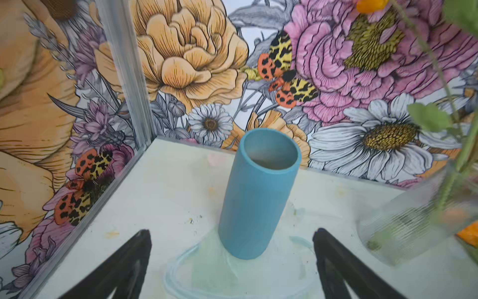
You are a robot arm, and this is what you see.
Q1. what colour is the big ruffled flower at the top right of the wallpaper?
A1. Pinkish purple

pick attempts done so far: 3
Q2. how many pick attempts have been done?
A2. 3 pick attempts have been done so far.

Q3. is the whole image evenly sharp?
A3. No, a bit soft, blurrier at right

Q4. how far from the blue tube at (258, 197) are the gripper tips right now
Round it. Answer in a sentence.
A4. The blue tube at (258, 197) sits 9 centimetres from the gripper's fingertips.

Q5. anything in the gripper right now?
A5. Nothing, jaws are open

